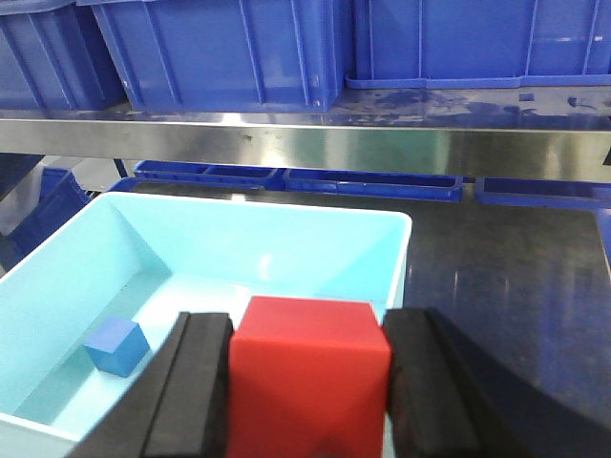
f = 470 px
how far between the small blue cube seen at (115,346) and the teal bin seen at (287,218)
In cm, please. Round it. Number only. 18
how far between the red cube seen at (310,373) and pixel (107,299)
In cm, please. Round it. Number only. 44
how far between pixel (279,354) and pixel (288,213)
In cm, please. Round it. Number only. 33
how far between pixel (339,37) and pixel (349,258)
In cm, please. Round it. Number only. 34
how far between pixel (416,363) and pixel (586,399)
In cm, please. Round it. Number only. 35
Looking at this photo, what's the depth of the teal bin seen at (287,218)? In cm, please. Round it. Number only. 43
